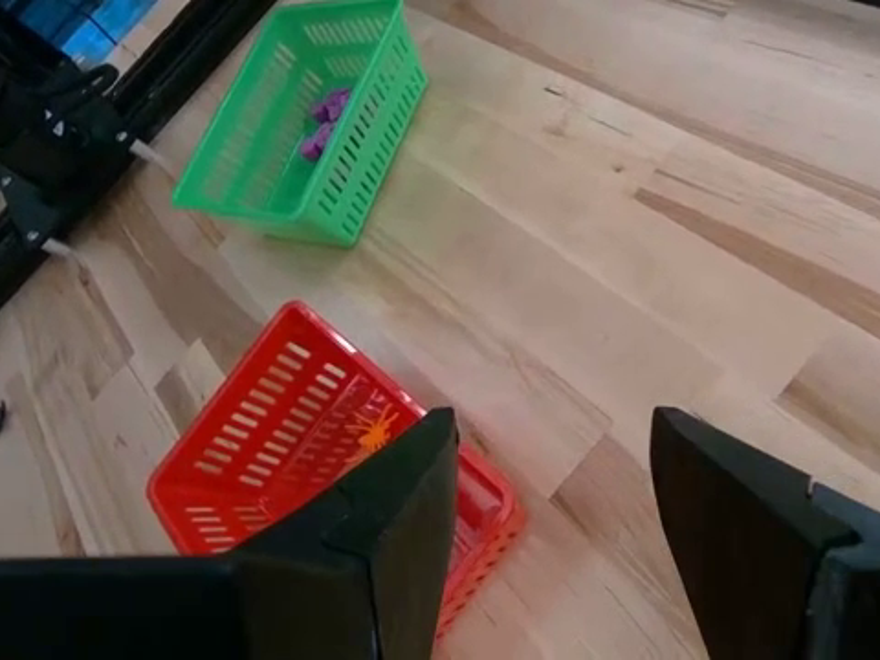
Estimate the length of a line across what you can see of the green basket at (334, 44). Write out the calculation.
Real size: about 11.2 cm
Edges: (234, 79), (395, 151)
Size in the image = sqrt((395 - 234)^2 + (151 - 79)^2) = 176 px
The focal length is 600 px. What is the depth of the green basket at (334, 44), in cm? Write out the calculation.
Distance = focal length * real size / size in the image = 600 * 11.2 / 176 = 38.2 cm
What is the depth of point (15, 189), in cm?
50.8
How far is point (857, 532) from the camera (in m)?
0.061
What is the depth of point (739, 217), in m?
0.268
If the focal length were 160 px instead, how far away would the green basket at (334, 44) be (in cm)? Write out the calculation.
Distance = focal length * real size / size in the image = 160 * 11.2 / 176 = 10.2 cm
